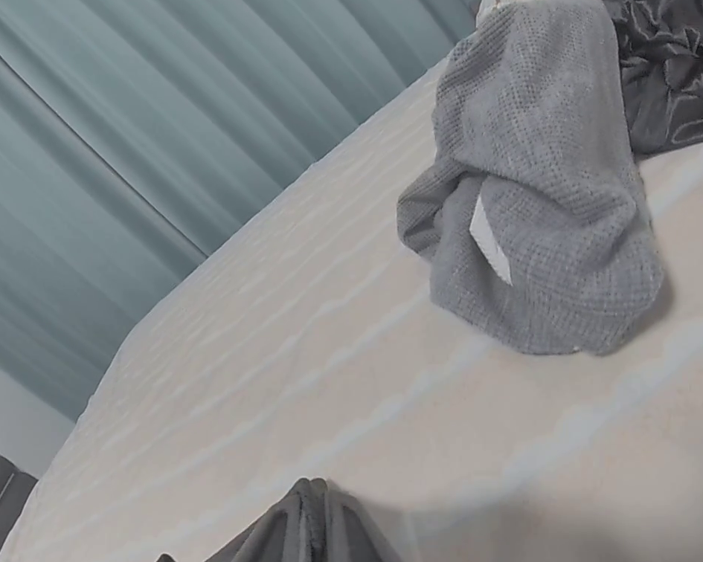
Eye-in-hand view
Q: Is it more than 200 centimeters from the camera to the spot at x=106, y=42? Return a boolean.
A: False
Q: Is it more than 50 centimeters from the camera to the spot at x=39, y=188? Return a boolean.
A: True
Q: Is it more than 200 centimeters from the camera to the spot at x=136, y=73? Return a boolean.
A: False
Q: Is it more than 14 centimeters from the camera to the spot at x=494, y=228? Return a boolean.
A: True
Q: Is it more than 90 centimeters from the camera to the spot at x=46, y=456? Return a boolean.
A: True
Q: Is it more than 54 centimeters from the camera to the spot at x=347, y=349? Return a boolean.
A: False
